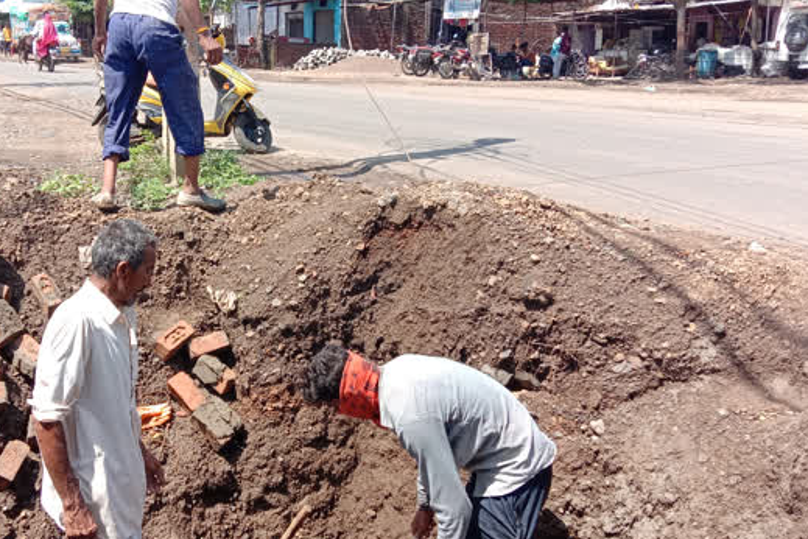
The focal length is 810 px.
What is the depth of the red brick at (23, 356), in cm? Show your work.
Opposite edges: (28, 333), (21, 374)
Real size ≈ 23.1 cm
Apparent size = √((28 − 21)² + (374 − 333)²) = 42 px
Depth = focal length × real size / apparent size = 810 × 23.1 / 42 = 445.5 cm
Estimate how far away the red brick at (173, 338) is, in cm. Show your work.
Opposite edges: (156, 355), (189, 322)
Real size ≈ 25.9 cm
Apparent size = √((189 − 156)² + (355 − 322)²) = 47 px
Depth = focal length × real size / apparent size = 810 × 25.9 / 47 = 446.4 cm
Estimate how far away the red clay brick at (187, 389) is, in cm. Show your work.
Opposite edges: (171, 375), (201, 405)
Real size ≈ 23.1 cm
Apparent size = √((201 − 171)² + (405 − 375)²) = 42 px
Depth = focal length × real size / apparent size = 810 × 23.1 / 42 = 445.5 cm
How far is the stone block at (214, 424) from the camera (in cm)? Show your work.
Opposite edges: (201, 402), (236, 440)
Real size ≈ 27.1 cm
Apparent size = √((236 − 201)² + (440 − 402)²) = 52 px
Depth = focal length × real size / apparent size = 810 × 27.1 / 52 = 422.1 cm
